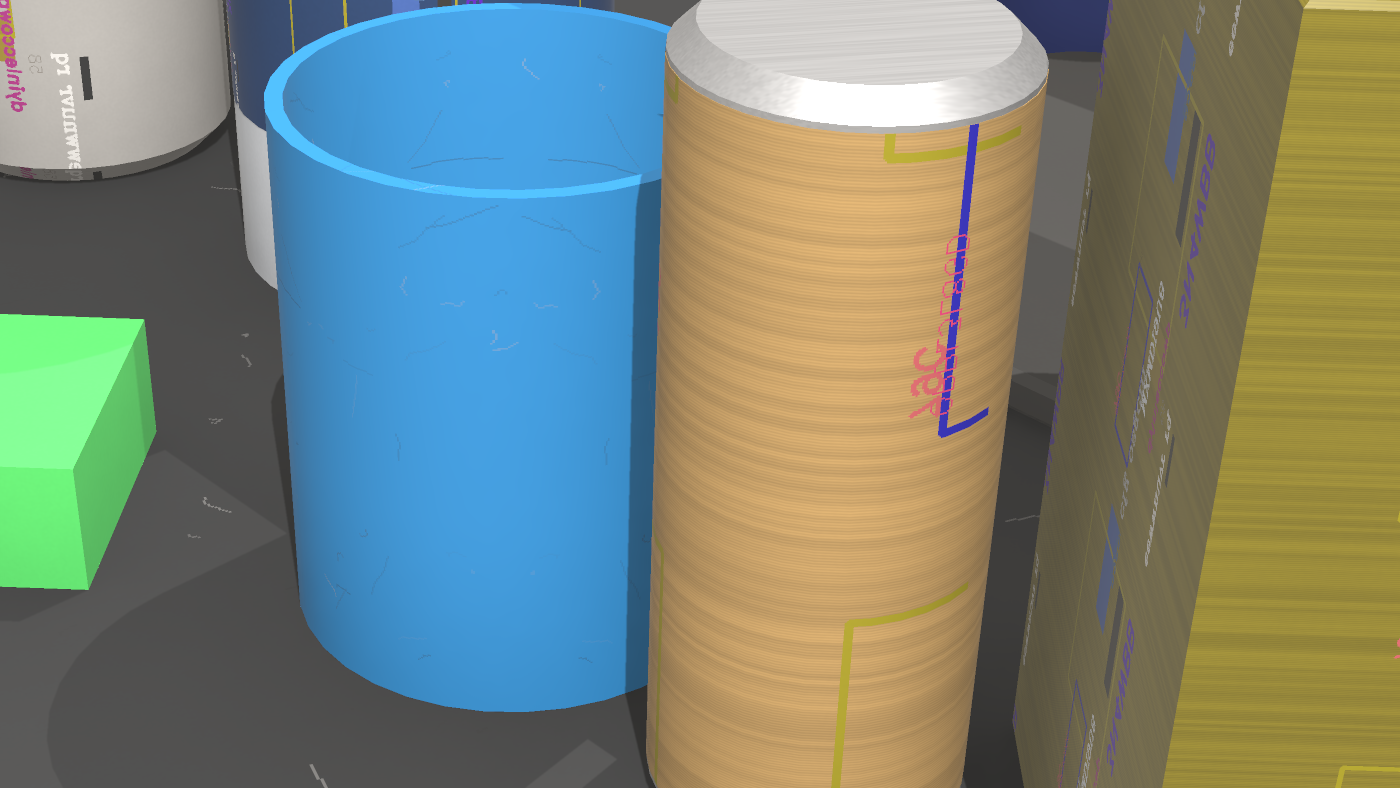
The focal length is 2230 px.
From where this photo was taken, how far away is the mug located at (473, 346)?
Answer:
349 millimeters.
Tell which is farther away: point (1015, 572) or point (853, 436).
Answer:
Point (1015, 572).
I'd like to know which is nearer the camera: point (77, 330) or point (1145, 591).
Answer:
Point (1145, 591).
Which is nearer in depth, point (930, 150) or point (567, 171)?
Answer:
Point (930, 150).
